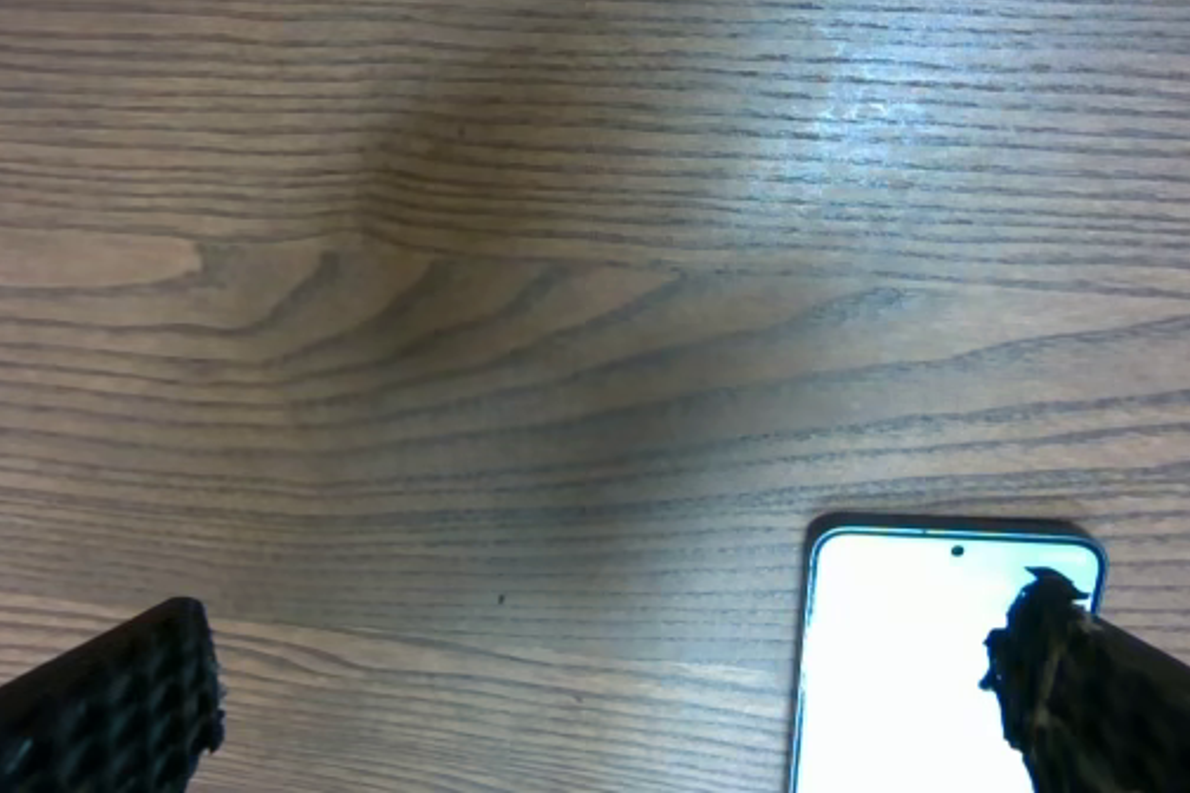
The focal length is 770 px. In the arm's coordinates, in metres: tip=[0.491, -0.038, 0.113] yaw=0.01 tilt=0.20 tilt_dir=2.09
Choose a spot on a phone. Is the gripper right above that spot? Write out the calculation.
Phone: pixel (912, 579)
Going straight down, the gripper lands at: (628, 375)
Offset right in the picture ≈ 0.080 m
Offset up in the picture ≈ -0.055 m
Picture right, in the arm's axes = (cos(yaw), sin(yaw)) = (cos(0.01), sin(0.01)) = (1.000, 0.010)
Picture up, in the arm's axes = (-sin(yaw), cos(yaw)) = (-0.010, 1.000)
Move = offset right × picture right + offset up × picture up = 0.080 × (1.000, 0.010) + (-0.055) × (-0.010, 1.000) = (0.081, -0.054) m
Target = tip + move = (0.491, -0.038) + (0.081, -0.054) = (0.572, -0.092) m
Distance to move = √(0.081² + (-0.054)²) = 0.097 m
Lined up (within 0.02 m)? 0.097 ≥ 0.02, so no
